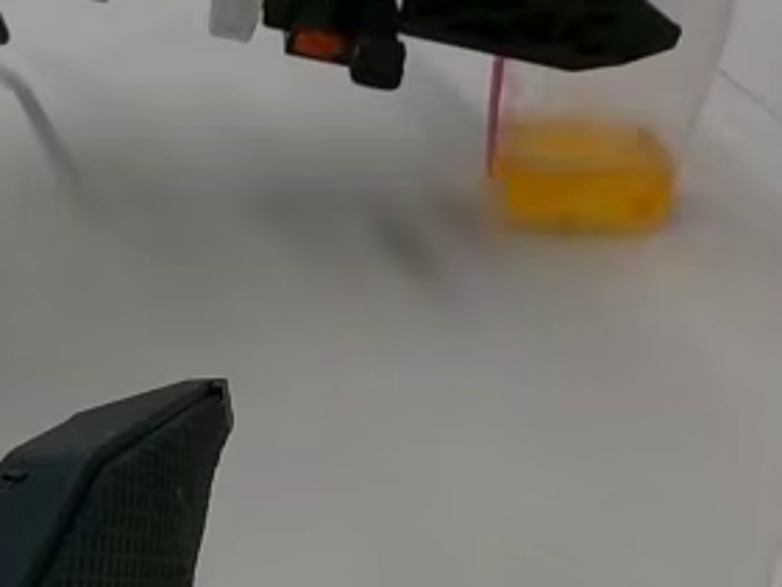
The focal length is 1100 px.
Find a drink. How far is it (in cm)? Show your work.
Location: (569, 173)
Edge pixels: (494, 169), (674, 180)
Size in the image = √((674 − 494)² + (180 − 169)²) = 180 px
Actual size ≈ 5.8 cm
Distance = focal length × actual size / size in the image = 1100 × 5.8 / 180 = 35.4 cm
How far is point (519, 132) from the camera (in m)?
0.332
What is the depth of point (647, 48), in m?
0.307
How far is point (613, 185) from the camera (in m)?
0.342
